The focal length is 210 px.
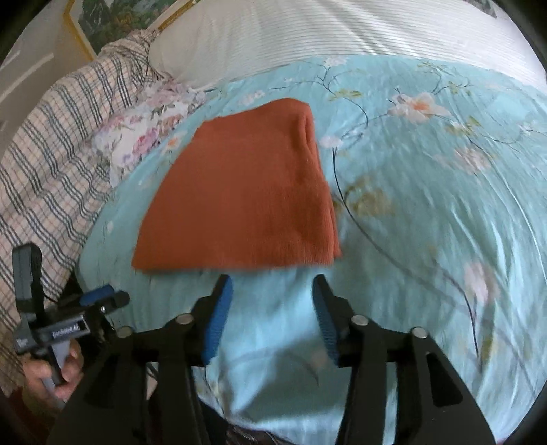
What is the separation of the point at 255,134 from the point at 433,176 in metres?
0.226

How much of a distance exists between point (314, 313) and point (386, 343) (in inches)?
3.24

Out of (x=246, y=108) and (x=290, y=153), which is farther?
(x=246, y=108)

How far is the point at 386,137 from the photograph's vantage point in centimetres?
22.6

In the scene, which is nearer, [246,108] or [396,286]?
[396,286]

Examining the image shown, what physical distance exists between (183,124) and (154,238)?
471 millimetres

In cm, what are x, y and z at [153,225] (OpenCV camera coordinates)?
(-14.4, -0.1, 23.2)

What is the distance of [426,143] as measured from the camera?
181mm

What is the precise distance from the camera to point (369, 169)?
0.671 ft

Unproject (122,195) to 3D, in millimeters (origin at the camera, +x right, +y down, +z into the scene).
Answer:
(-387, -78, 449)

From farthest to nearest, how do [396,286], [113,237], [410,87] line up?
[113,237], [410,87], [396,286]

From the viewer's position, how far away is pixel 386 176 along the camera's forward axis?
0.185 m

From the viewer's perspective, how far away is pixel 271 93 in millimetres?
416

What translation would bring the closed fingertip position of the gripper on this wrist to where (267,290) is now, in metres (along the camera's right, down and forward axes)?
(-0.003, 0.015, 0.034)

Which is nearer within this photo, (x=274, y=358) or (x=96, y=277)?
(x=274, y=358)

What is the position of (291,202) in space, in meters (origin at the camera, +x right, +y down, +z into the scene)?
(0.018, -0.019, 0.168)

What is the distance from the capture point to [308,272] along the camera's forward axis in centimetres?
16.2

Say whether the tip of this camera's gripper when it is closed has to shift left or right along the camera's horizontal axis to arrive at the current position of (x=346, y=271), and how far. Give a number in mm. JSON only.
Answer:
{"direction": "right", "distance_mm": 58}

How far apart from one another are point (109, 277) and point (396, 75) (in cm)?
64.7

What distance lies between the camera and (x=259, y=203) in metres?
0.186

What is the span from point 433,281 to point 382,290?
3.6cm

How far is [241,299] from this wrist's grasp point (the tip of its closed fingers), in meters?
0.050

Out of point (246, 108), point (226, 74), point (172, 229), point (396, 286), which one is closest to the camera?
point (396, 286)

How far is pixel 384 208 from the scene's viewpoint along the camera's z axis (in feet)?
0.541

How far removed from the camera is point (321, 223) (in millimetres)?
146

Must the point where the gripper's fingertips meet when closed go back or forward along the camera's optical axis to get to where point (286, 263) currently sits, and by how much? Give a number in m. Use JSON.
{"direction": "forward", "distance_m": 0.021}
